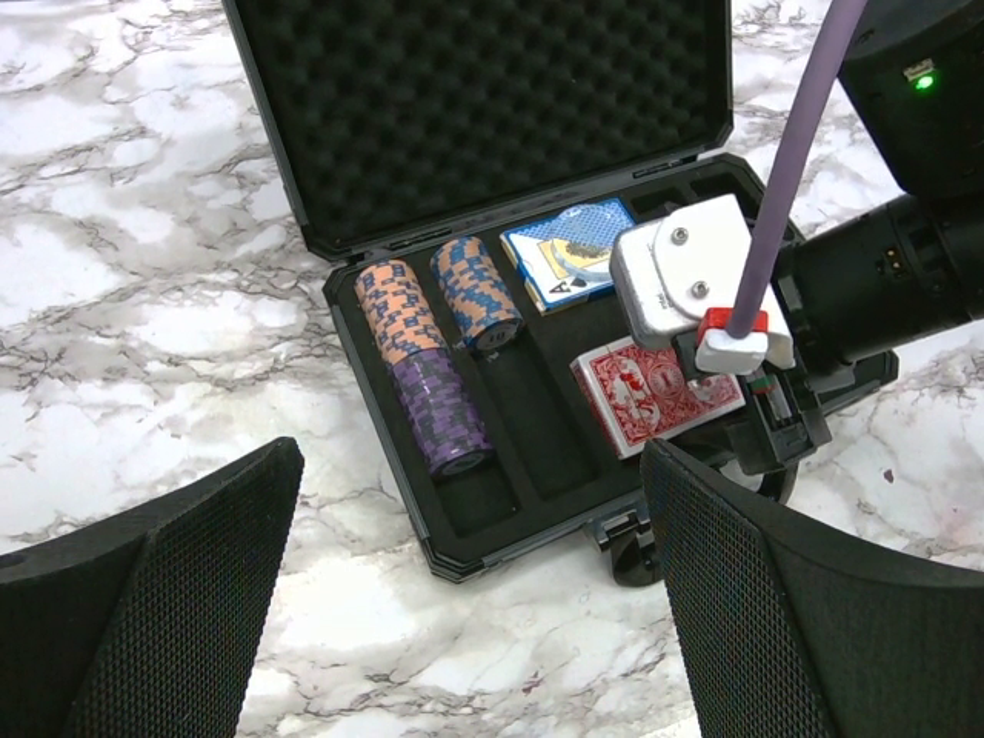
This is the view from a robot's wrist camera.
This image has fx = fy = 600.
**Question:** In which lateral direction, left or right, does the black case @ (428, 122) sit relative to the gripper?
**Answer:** My answer: left.

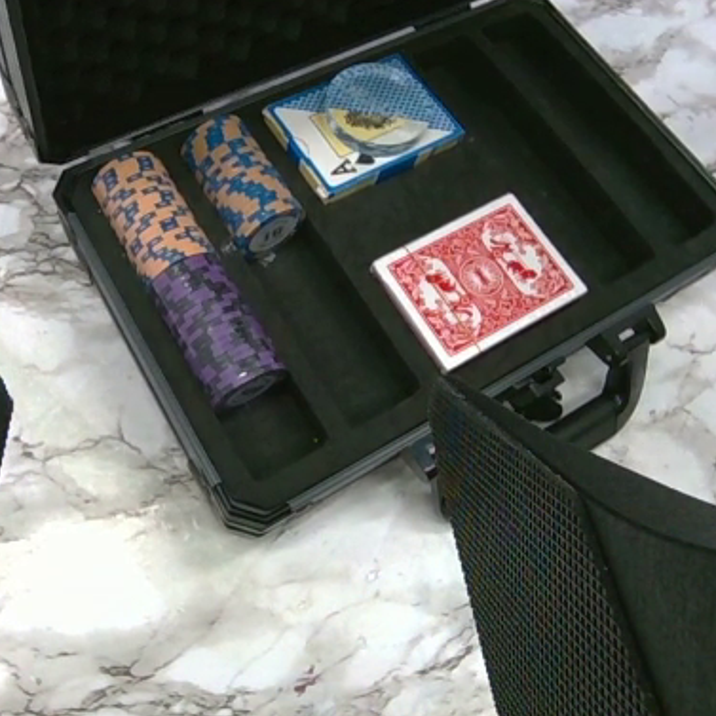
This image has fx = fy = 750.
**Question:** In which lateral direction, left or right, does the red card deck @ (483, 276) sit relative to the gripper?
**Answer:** My answer: right.

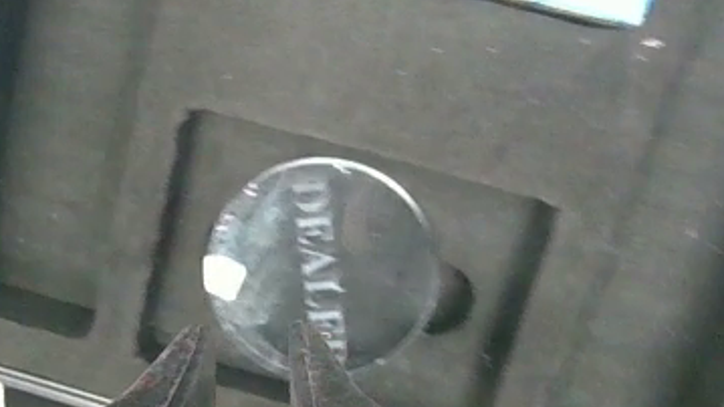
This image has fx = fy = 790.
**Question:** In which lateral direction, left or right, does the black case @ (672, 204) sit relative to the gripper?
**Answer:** My answer: right.

